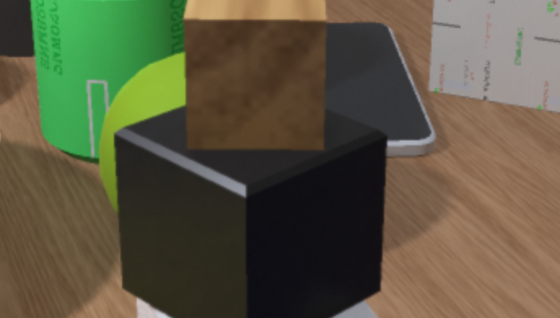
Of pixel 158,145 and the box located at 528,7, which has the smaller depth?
Pixel 158,145.

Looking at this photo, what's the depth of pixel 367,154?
Approx. 274 millimeters.

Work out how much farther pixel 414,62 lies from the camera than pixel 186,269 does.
Approx. 416 millimeters.

